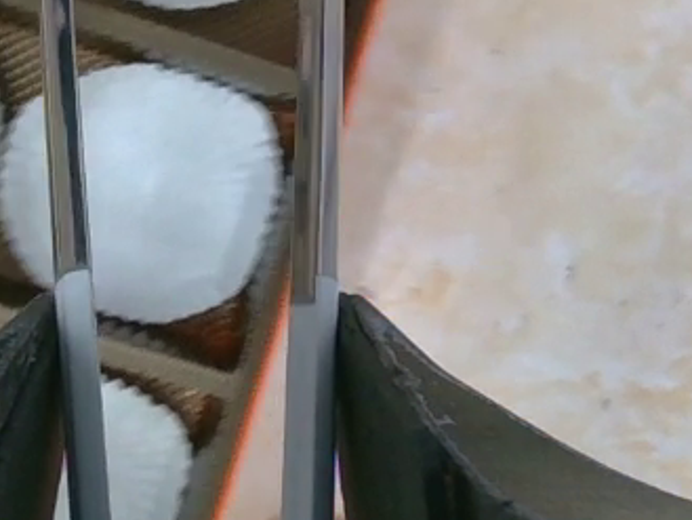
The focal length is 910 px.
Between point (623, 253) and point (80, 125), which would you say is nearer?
point (80, 125)

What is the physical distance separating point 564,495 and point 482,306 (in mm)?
300

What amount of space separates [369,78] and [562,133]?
0.082 meters

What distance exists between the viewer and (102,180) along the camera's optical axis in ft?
1.074

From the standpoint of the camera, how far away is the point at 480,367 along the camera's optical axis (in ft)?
1.240

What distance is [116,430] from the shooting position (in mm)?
333

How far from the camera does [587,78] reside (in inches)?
14.67

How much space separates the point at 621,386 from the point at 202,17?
0.224 meters

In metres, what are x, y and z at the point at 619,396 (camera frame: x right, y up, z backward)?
(0.109, -0.055, -0.392)

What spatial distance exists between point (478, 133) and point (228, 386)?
140 millimetres

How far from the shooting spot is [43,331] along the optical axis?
0.396ft

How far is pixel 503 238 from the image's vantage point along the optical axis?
1.225ft

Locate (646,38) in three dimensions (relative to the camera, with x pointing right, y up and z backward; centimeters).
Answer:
(11.9, 8.9, -37.6)

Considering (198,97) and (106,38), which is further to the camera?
(198,97)

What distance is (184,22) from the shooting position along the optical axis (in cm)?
32.3

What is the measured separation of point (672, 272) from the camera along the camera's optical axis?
0.390m

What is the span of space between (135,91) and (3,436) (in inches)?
9.45

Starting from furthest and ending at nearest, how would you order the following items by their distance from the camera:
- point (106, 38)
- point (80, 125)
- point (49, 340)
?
1. point (80, 125)
2. point (106, 38)
3. point (49, 340)

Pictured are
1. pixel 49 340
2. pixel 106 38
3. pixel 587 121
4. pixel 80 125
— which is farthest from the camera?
pixel 587 121

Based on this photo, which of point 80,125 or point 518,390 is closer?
point 80,125

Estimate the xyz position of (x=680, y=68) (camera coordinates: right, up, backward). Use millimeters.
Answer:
(133, 78, -381)

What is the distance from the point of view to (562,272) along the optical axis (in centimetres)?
38.0

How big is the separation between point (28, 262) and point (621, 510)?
0.281 meters
